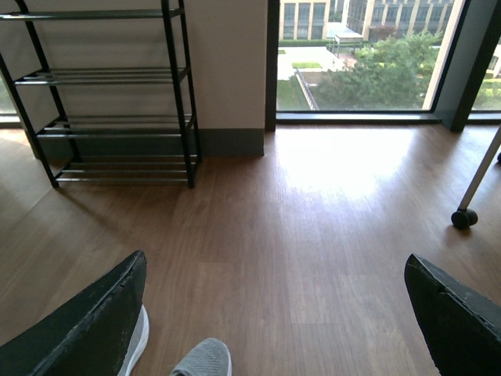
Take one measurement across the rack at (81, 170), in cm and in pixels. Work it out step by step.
Actual size ≈ 56.6 cm
Edges: (11, 94), (193, 94)
Apparent size = 193 - 11 = 182 px
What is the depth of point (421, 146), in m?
1.357
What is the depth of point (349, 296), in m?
0.698
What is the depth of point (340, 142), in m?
1.397
